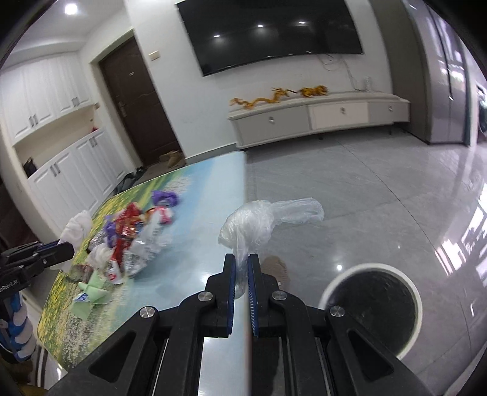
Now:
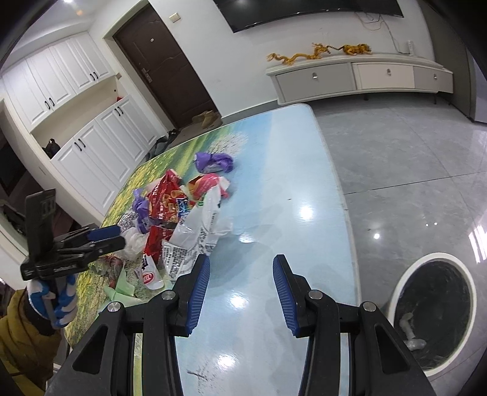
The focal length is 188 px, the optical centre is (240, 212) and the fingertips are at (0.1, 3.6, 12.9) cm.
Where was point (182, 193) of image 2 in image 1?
[140, 218]
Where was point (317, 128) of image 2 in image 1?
[244, 172]
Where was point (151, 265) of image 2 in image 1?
[115, 267]
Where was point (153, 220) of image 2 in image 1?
[119, 235]
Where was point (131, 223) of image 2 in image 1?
[102, 240]
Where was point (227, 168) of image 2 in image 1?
[173, 203]
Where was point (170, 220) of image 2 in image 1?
[130, 236]
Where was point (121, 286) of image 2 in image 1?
[92, 282]
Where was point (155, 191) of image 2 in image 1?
[121, 215]
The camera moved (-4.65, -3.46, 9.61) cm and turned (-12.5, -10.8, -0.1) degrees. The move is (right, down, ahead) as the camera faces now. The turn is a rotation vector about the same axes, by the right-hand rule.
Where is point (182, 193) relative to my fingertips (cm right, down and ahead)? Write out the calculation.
Match in image 1: (140, 218)
Lens distortion: too large to triangulate
Depth ≈ 24.1 cm
Right of the camera ≈ -7.7 cm
Down from the camera ≈ -2.4 cm
Offset = (right, down, depth) - fingertips = (-7.7, -2.4, 24.1) - (0.1, 3.6, 12.9) = (-7.8, -6.0, 11.2) cm
Between the fingers? no
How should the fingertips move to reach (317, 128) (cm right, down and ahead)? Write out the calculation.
Match in image 1: (244, 172)
Lens distortion: too large to triangulate
Depth ≈ 27.2 cm
Right of the camera ≈ 13.0 cm
Down from the camera ≈ -14.1 cm
Offset = (right, down, depth) - fingertips = (13.0, -14.1, 27.2) - (0.1, 3.6, 12.9) = (12.9, -17.7, 14.3) cm
Between the fingers? no
